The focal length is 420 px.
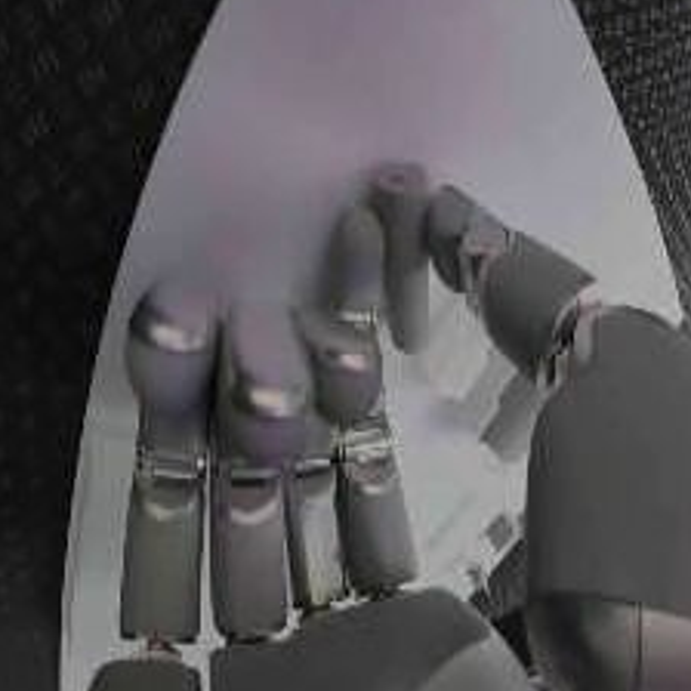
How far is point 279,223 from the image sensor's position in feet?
0.361

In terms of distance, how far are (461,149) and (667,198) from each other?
0.166 metres

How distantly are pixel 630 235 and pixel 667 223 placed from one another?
54mm

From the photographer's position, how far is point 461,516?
26.2cm

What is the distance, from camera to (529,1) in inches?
3.94

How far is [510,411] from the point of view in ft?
0.539

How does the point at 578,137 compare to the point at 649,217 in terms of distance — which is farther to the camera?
the point at 649,217

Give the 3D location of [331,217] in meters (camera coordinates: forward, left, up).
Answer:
(0.115, 0.004, 0.029)

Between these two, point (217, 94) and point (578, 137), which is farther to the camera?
point (578, 137)

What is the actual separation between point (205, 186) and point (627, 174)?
0.175m

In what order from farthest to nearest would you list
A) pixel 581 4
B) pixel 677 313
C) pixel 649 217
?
pixel 677 313
pixel 649 217
pixel 581 4

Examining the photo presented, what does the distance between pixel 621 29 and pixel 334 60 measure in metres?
0.115

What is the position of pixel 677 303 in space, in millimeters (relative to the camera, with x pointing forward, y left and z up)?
(258, -257, 28)

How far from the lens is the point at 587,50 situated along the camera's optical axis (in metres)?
0.116

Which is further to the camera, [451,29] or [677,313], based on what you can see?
[677,313]

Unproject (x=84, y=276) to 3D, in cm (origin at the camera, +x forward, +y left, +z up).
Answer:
(9.8, 6.8, 1.4)

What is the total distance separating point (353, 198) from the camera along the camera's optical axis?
0.115m

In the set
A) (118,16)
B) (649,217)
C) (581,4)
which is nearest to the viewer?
(118,16)

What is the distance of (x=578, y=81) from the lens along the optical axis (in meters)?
0.121

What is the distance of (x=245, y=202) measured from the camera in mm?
103

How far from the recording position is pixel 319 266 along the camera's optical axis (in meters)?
0.122

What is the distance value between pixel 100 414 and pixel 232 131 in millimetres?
77

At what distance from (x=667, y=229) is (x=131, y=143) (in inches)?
10.85
